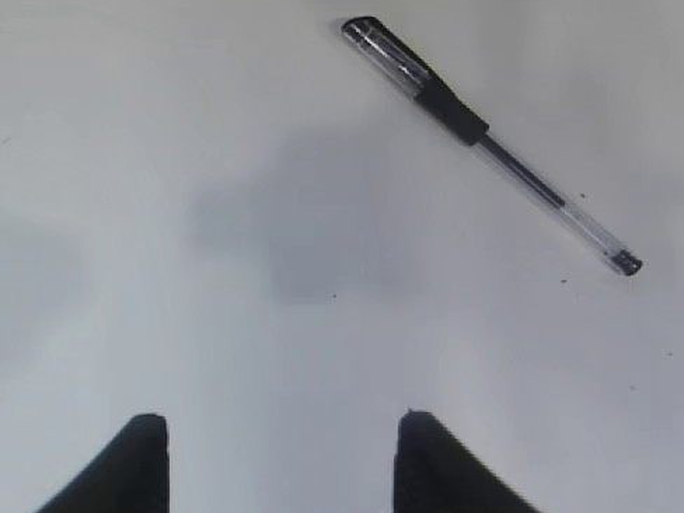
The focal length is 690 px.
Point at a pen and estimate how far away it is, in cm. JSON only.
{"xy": [370, 37], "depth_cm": 26.7}
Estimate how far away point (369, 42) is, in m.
0.27
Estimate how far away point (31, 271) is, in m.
0.25
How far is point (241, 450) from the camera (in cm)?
25.7
